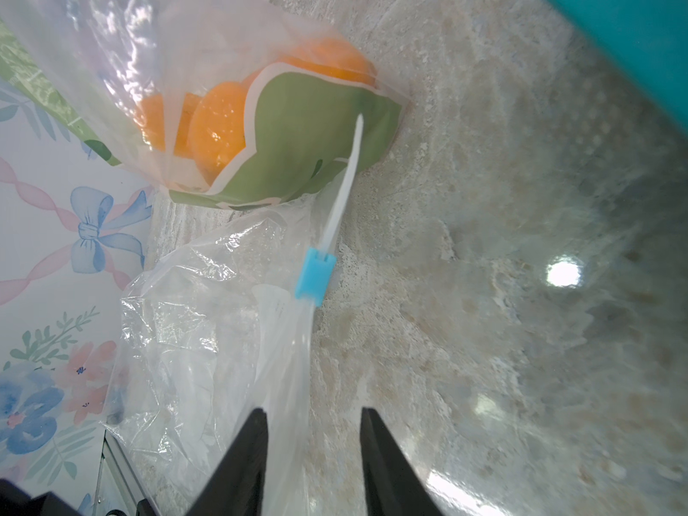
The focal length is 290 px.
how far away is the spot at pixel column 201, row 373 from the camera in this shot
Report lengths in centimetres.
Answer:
Close to 34 cm.
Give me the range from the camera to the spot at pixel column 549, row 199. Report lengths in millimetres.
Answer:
Looks like 165 mm.
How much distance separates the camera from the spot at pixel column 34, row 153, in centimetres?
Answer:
Roughly 41 cm.
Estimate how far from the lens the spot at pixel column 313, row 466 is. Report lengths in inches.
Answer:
The camera is 9 in from the spot at pixel column 313, row 466.
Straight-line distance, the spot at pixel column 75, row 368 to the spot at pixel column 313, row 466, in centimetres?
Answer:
The distance is about 52 cm.
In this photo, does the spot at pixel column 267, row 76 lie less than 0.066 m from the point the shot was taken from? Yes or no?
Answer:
no
